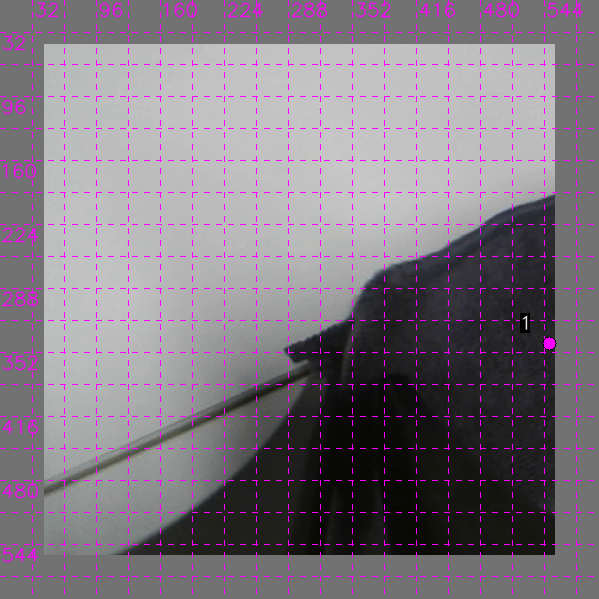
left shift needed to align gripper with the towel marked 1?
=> No.
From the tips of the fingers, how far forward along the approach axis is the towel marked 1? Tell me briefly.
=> About 6.2cm along the axis.
